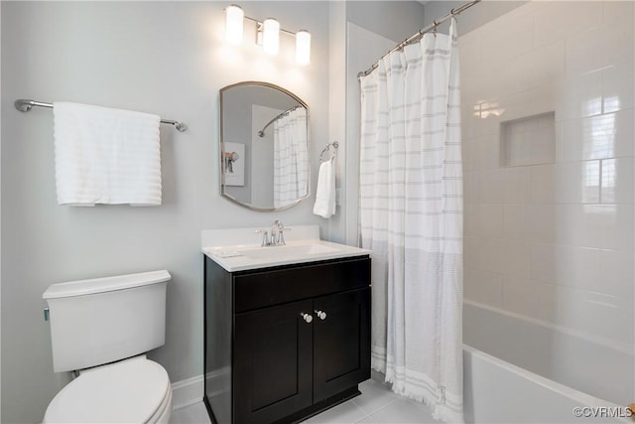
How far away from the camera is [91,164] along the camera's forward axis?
1.30m

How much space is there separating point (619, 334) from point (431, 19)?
256cm

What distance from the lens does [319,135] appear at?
2.09m

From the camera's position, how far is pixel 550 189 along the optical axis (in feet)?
5.79

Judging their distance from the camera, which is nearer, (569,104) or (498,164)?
(569,104)

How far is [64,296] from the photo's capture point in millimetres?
1188

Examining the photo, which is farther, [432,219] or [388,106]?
[388,106]

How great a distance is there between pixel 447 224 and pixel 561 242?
920 millimetres

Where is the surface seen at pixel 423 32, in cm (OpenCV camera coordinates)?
(54, -92, 148)

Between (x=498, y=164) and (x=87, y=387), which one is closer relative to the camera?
(x=87, y=387)

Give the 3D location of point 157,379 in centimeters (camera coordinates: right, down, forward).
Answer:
(-62, 65, 112)

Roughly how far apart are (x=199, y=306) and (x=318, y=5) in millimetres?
2160

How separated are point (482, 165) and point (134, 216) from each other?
2.26 meters

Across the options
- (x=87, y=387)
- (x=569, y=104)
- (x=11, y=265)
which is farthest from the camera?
(x=569, y=104)

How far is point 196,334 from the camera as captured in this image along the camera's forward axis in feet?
5.48

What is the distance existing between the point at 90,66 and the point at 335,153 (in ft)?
4.64

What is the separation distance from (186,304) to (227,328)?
0.50m

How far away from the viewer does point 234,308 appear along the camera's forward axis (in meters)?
1.22

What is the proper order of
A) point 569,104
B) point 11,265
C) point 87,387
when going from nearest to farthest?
point 87,387
point 11,265
point 569,104

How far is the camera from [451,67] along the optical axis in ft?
4.52

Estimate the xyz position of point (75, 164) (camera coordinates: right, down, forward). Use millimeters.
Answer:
(-1053, -208, 1263)

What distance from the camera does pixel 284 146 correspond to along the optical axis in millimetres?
1915

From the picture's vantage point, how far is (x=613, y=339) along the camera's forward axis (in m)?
1.53
